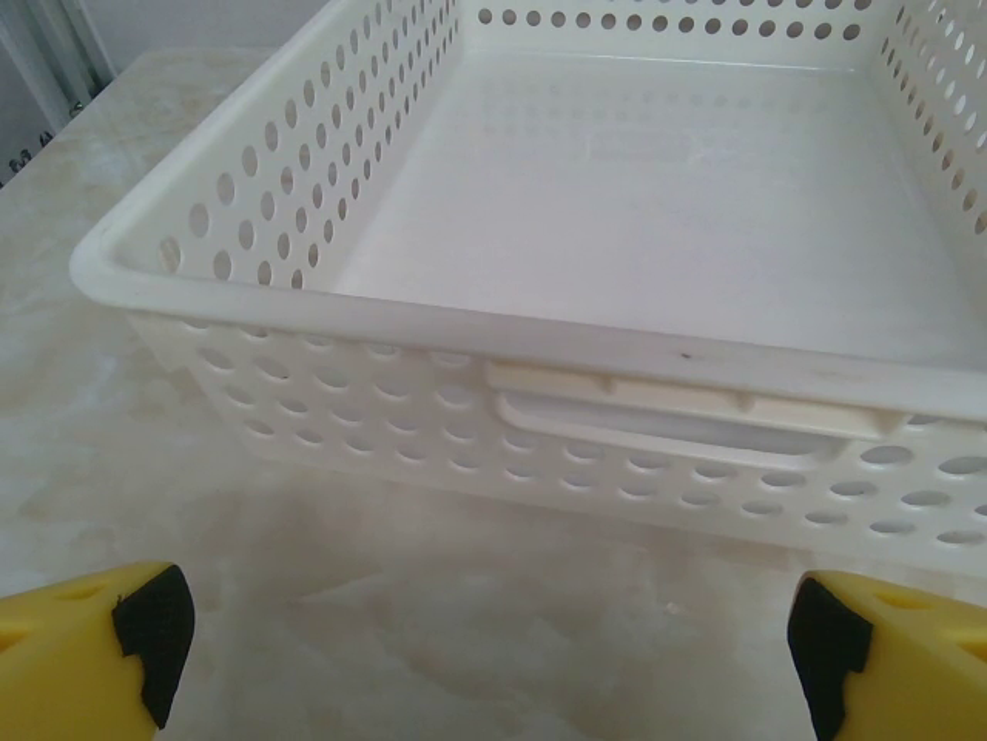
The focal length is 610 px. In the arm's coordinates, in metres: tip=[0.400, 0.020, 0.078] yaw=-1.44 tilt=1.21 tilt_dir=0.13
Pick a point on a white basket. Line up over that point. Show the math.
White basket: at (622, 278)
Where the gripper would land: (488, 711)
Gap right in the image ≈ 0.052 m
Gap up in the image ≈ 0.150 m
Image right, in the arm's axes = (cos(yaw), sin(yaw)) = (cos(-1.44), sin(-1.44)) = (0.130, -0.991)
Image up, in the arm's axes = (-sin(yaw), cos(yaw)) = (0.991, 0.130)
Move = gap right · image right + gap up · image up = 0.052 · (0.130, -0.991) + 0.150 · (0.991, 0.130) = (0.155, -0.032) m
Goal = tip + move = (0.400, 0.020) + (0.155, -0.032) = (0.555, -0.012) m
Length of the move = √(0.155² + (-0.032)²) = 0.158 m
Lined up before the move (within 0.02 m)? 0.158 ≥ 0.02, so no
